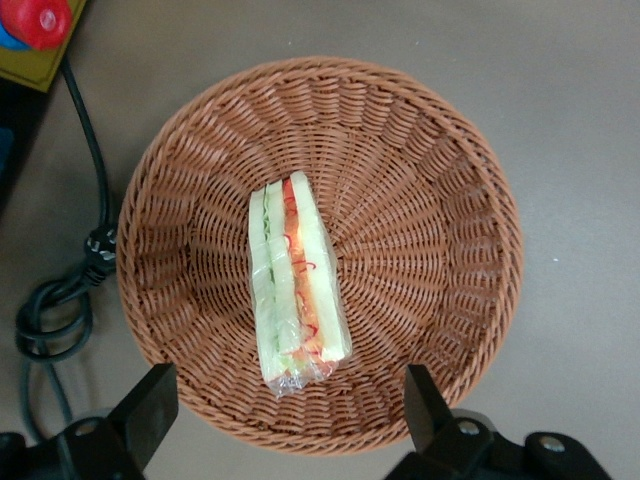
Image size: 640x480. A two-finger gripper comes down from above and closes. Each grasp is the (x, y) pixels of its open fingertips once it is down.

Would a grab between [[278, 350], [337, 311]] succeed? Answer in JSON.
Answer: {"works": false, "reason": "too_narrow"}

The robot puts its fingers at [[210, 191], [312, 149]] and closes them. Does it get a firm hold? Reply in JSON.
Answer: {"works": false, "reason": "misses"}

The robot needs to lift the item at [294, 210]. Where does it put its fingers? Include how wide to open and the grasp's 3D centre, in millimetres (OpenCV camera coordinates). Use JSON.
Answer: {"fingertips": [[238, 342], [366, 293]], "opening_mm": 86, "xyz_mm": [-13, 45, 239]}

